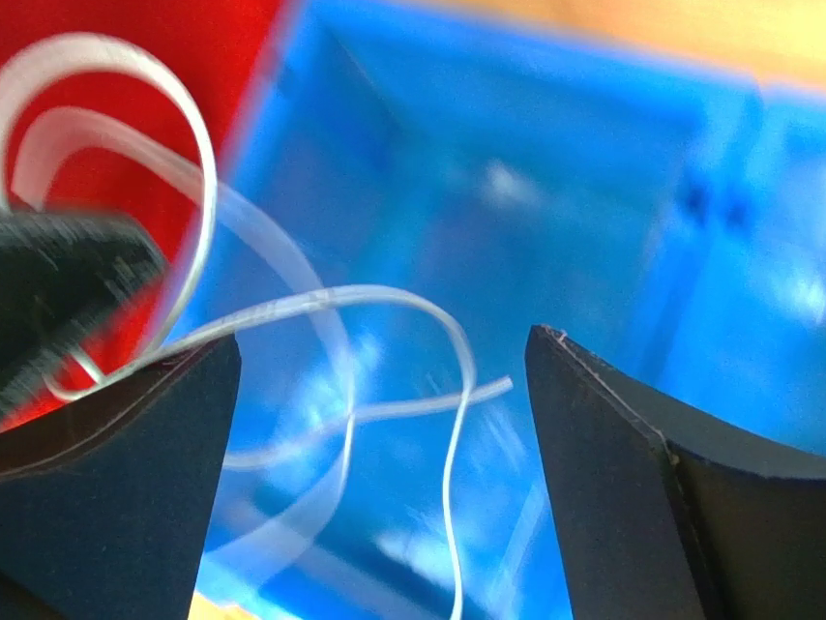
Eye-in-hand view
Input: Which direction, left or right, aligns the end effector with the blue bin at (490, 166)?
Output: right
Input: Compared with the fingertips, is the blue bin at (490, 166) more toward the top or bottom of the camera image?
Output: top
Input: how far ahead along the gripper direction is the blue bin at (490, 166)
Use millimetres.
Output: roughly 143 millimetres
